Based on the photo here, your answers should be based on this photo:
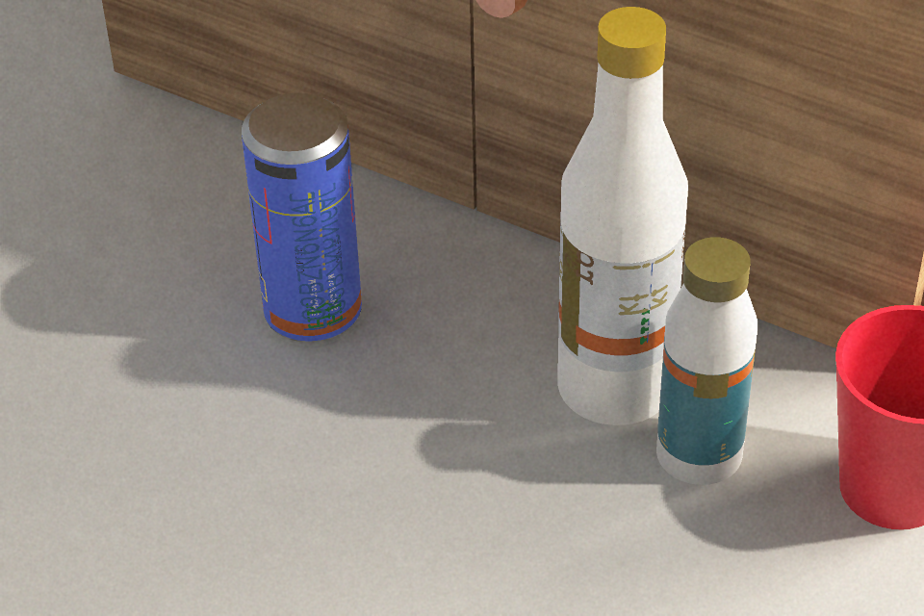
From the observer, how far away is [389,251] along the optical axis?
115.4 centimetres

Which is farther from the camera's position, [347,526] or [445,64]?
[445,64]

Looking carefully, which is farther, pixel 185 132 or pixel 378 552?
pixel 185 132

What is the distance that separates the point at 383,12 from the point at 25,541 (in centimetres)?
33.5

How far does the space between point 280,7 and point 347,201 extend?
0.512 feet

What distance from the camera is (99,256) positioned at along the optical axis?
1156 mm

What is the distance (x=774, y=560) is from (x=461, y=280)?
0.810 feet

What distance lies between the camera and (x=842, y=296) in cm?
106.4

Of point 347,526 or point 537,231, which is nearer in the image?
point 347,526

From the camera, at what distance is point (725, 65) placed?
3.302 feet

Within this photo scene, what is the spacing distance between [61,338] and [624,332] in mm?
311

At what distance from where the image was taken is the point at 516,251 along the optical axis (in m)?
1.152

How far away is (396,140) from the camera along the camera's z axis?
117.0cm

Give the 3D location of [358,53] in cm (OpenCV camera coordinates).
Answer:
(-5.7, -14.0, 114.0)

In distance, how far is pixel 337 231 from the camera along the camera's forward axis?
105.3 centimetres

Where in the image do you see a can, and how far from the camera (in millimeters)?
(303,216), 1036 millimeters

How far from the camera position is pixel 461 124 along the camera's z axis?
1133 millimetres

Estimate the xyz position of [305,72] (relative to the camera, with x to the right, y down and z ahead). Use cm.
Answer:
(-8.9, -13.3, 117.4)
